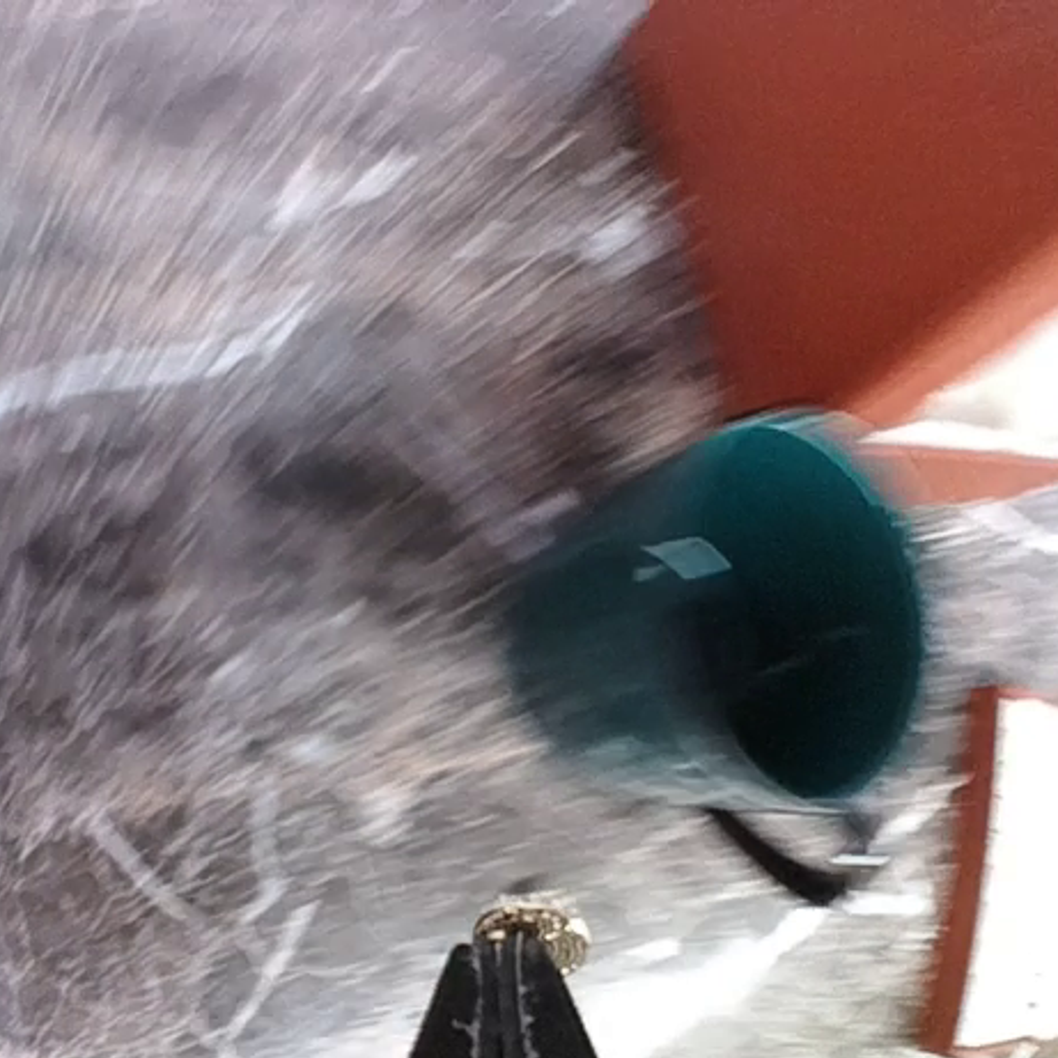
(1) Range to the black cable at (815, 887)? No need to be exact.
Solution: Roughly 24 centimeters
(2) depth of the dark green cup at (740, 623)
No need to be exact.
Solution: Roughly 23 centimeters
